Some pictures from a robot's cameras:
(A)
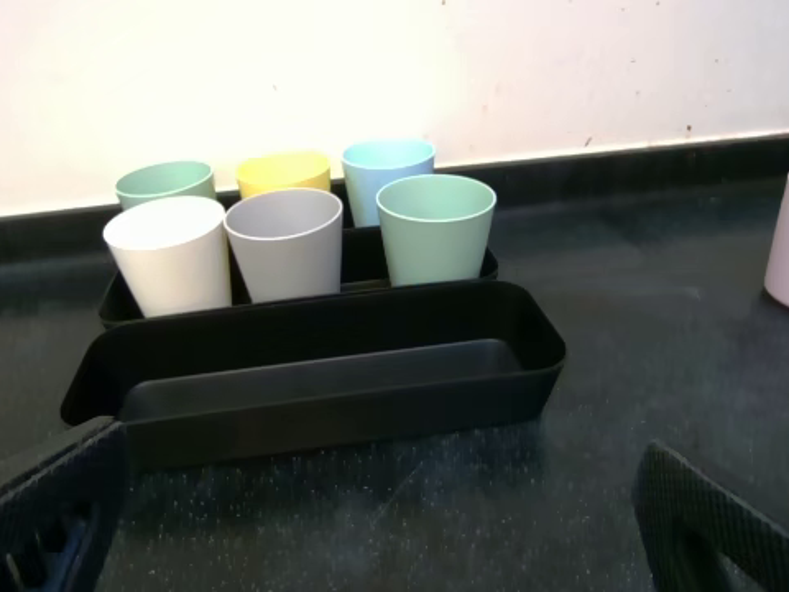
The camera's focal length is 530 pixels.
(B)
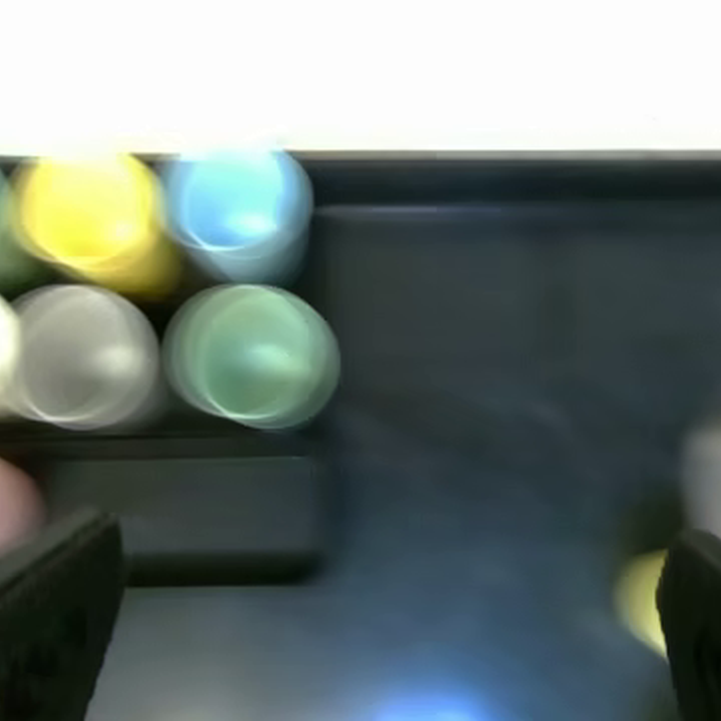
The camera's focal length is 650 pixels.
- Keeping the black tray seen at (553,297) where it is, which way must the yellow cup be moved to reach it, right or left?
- Right.
